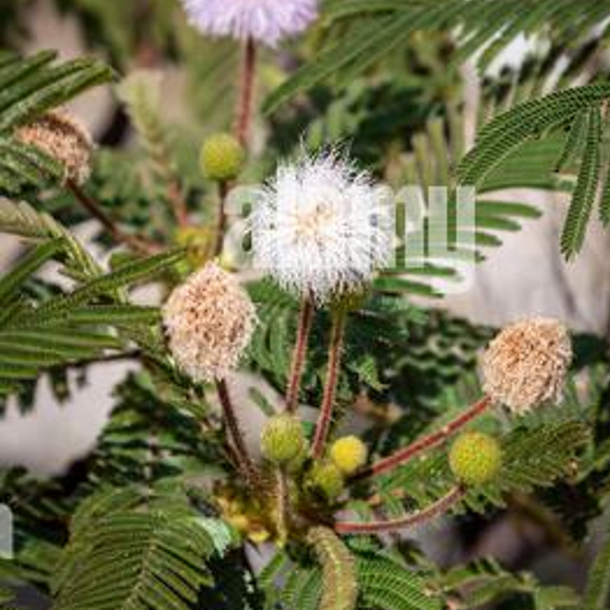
Estimate the distance between the camera and the dried seed head at 208,322. [inches]
9.0

Which is farther from the spot the photo was taken from, the surface at 417,213 or the plant stem at 329,385?
surface at 417,213

dist the plant stem at 329,385 to the dried seed head at 208,322, in inches?
0.8

How far from the camera would you say the white fluffy flower at 322,227 is, in inches?
9.3

What distance separates the surface at 422,257 from the camera, in inches?
10.5

Looking at this photo, what's the depth of the surface at 317,182, in inches?
9.4

Looking at this photo, what's the depth of the surface at 408,478, in inches?
9.9

